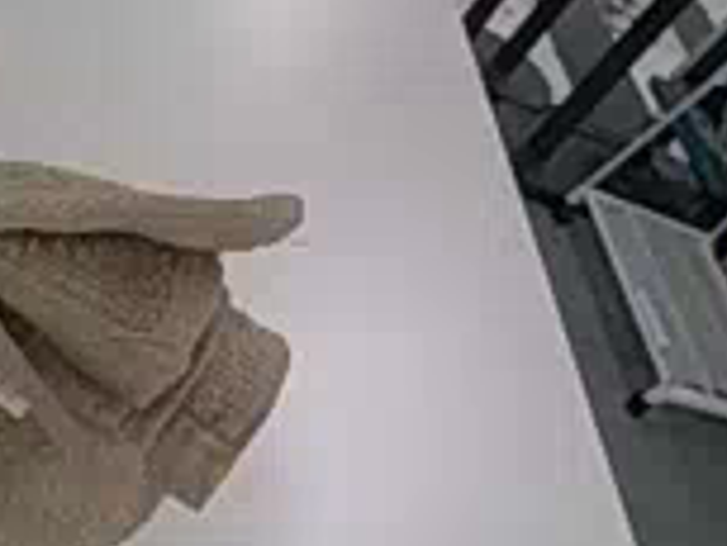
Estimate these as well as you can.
Quick one: depth of the spot at pixel (249, 21)? Roughly is fine.

Maybe 56 cm.

Quick one: depth of the spot at pixel (510, 477)? Roughly is fine.

Maybe 44 cm.

Quick one: depth of the spot at pixel (539, 334)? Roughly is fine.

Maybe 52 cm.

Quick one: depth of the spot at pixel (11, 510)? Roughly is fine.

Maybe 28 cm.

Quick one: depth of the spot at pixel (596, 277)? Roughly is fine.

Maybe 228 cm.

Quick one: depth of the spot at pixel (567, 35)? Roughly is fine.

Maybe 301 cm.

Guess how far the spot at pixel (111, 26) is from the lens. Roughly is fine.

I'd estimate 49 cm.

